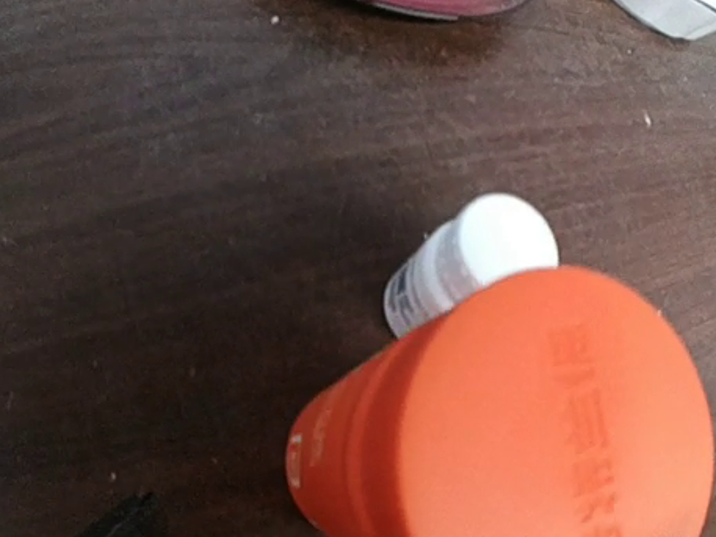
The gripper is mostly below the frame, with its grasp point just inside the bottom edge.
Q: Left or right of the claw is the orange bottle at [514, 461]?
(a) right (b) left
A: (a) right
Q: Left or right of the claw is the small white bottle at [500, 237]?
(a) left (b) right
A: (b) right
Q: From the fingertips, how far forward (along the gripper axis) is the small white bottle at [500, 237]?
(a) 5 cm (b) 9 cm (c) 3 cm
A: (a) 5 cm
Q: Find the distance between the orange bottle at [514, 461] and the camera.
(a) 10 cm (b) 6 cm (c) 18 cm (d) 3 cm
A: (b) 6 cm
Q: Quick one: in the hand's frame, is the small white bottle at [500, 237] up or down from the tool line, and how far?
(a) 4 cm down (b) 4 cm up
A: (b) 4 cm up
Q: Does the hand have to go higher or lower in its camera image to point at the orange bottle at [514, 461]?
(a) up (b) down
A: (a) up
